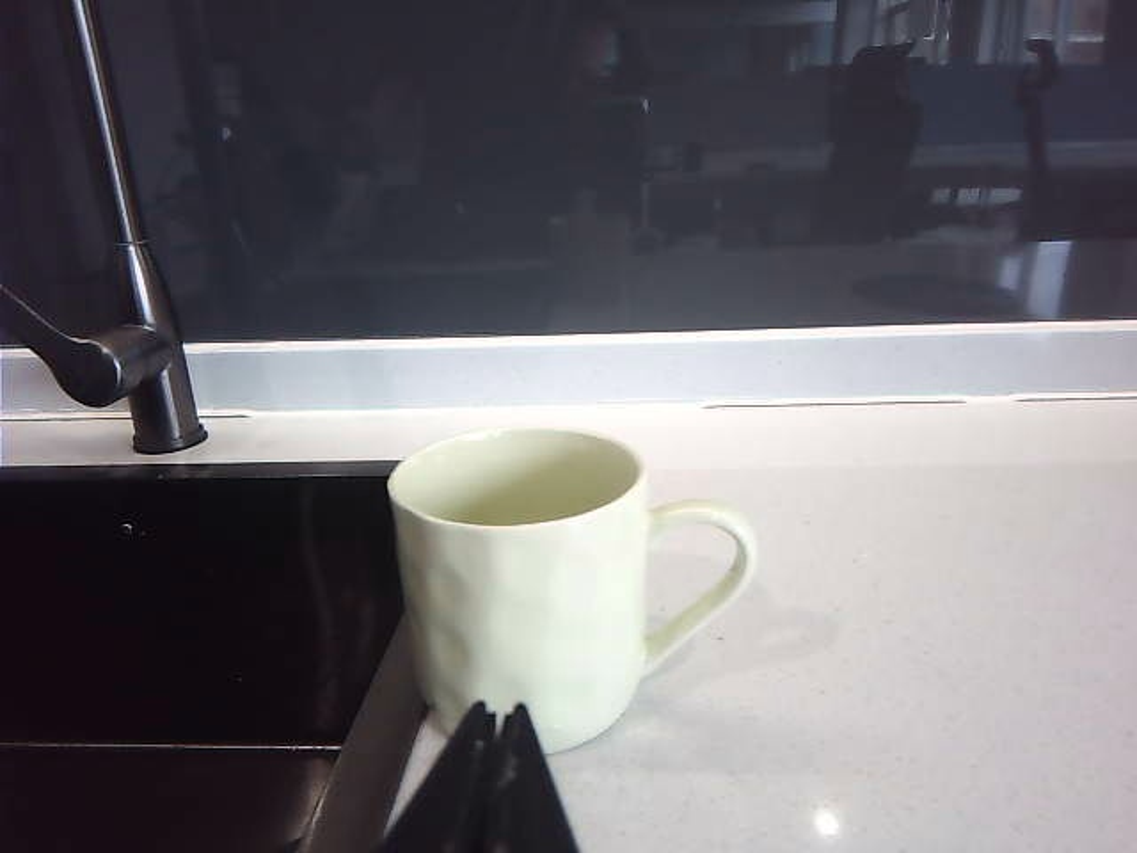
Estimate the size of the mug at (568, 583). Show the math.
Actual span ≈ 12.5 cm
Edges: (406, 609), (753, 555)
Span in pixels = √((753 − 406)² + (609 − 555)²) = 351 px
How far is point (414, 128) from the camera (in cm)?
58.0
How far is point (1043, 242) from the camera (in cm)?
59.5
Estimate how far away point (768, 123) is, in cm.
57.2
